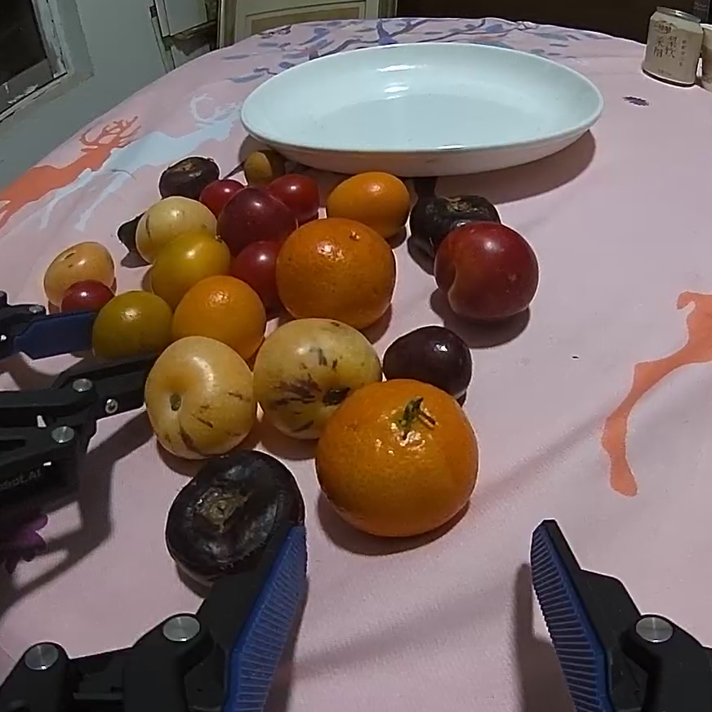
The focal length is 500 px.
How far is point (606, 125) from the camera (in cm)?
34.0
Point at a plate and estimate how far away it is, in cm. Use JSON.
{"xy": [397, 108], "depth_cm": 34.3}
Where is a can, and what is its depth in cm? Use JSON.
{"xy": [673, 49], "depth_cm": 40.8}
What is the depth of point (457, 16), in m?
1.125
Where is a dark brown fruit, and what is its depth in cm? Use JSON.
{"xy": [188, 177], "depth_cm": 27.1}
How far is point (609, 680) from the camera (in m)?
0.066
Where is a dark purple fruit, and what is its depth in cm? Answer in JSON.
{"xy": [433, 354], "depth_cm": 15.6}
